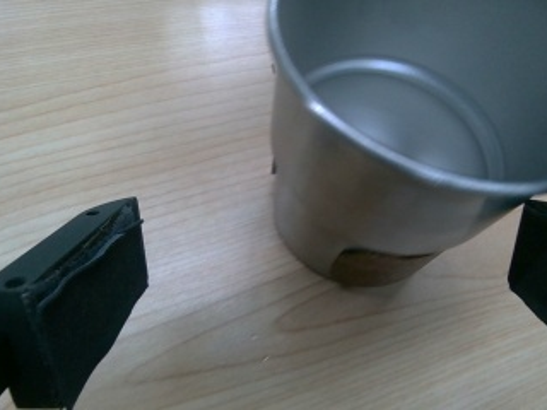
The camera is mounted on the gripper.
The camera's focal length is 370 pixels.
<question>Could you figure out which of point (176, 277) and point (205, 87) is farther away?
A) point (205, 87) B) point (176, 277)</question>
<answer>A</answer>
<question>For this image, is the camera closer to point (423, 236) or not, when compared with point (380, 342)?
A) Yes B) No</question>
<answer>A</answer>
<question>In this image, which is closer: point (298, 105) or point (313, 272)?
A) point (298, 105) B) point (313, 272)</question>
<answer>A</answer>
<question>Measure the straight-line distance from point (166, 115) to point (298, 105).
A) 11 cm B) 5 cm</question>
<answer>A</answer>
